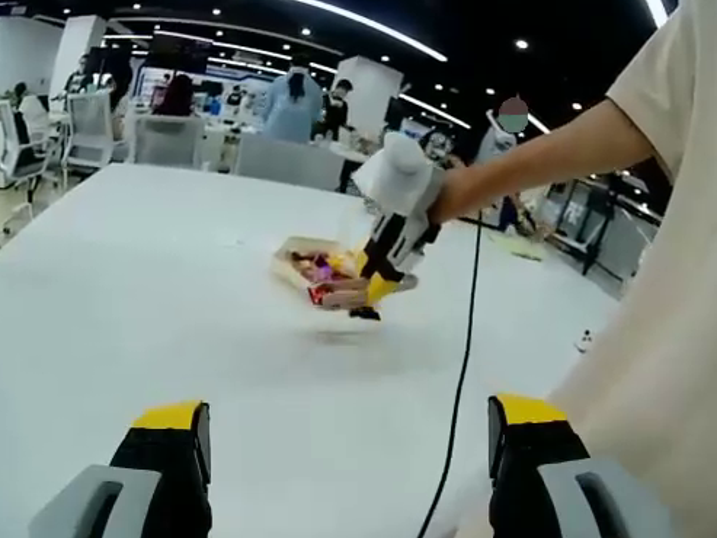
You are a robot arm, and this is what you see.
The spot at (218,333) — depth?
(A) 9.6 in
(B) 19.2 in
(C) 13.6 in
(C)

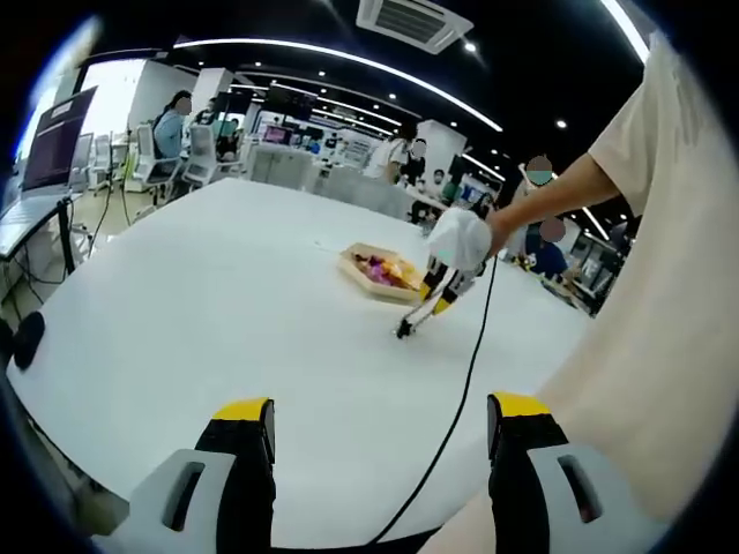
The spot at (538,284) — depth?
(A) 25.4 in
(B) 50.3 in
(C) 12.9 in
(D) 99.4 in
(B)

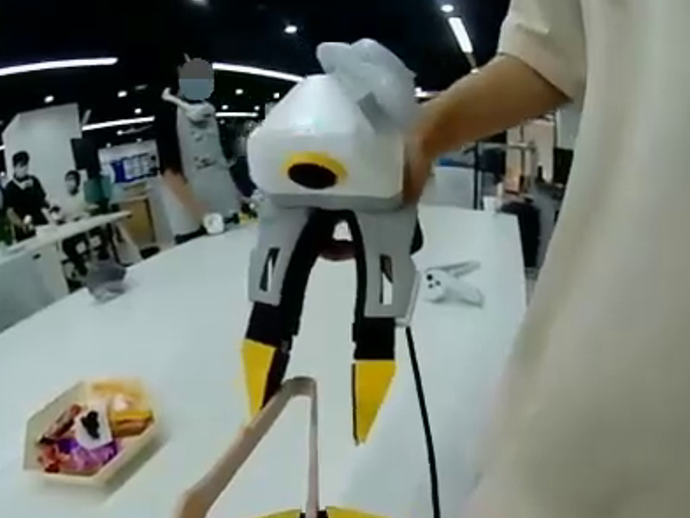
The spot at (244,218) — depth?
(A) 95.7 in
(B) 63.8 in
(B)

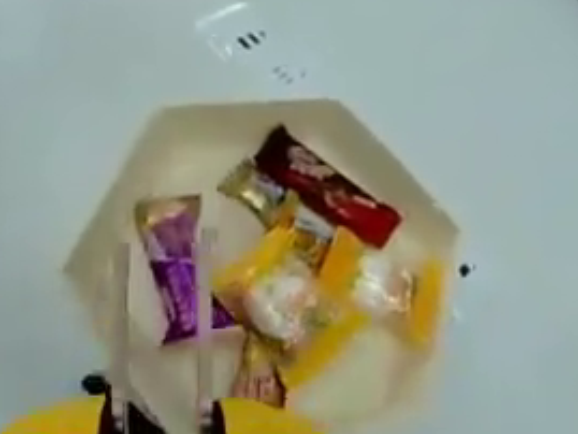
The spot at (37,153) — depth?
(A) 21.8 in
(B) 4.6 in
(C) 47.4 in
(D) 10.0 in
(D)

